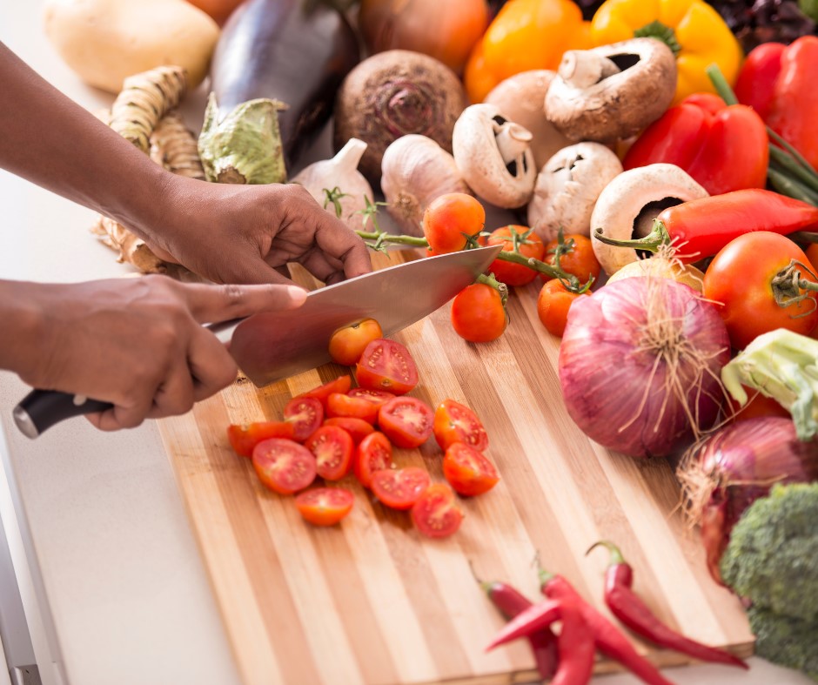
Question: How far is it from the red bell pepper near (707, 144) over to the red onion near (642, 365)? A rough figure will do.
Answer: 23cm.

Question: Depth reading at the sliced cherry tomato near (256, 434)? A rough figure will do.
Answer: 68cm.

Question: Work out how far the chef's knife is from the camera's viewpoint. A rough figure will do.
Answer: 71cm.

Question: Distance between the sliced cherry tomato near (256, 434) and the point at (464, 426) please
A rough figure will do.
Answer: 11cm.

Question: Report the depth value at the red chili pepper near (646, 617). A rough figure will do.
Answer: 63cm.

